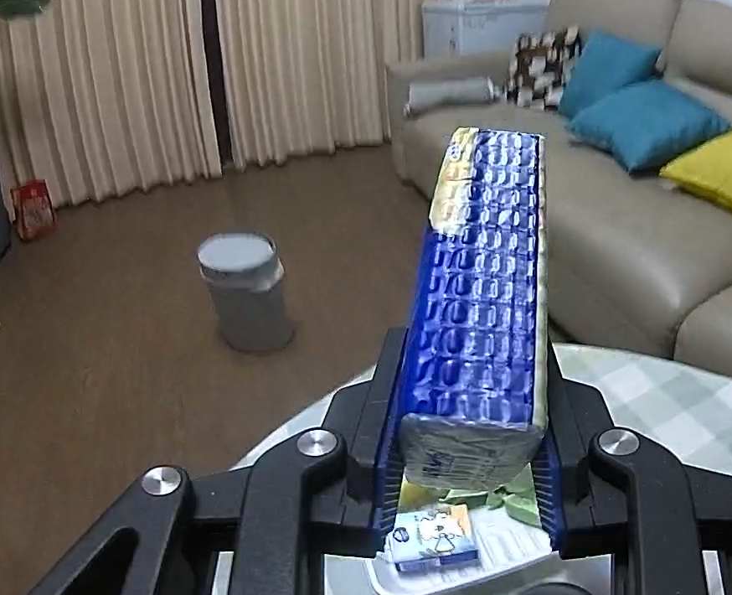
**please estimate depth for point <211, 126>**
Around 2.62 m.

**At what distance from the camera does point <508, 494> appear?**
0.44 m or so.

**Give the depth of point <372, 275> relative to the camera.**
Point <372, 275> sits about 1.72 m away.

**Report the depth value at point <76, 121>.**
2.42 m.

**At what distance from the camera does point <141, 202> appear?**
2.55 m, roughly.

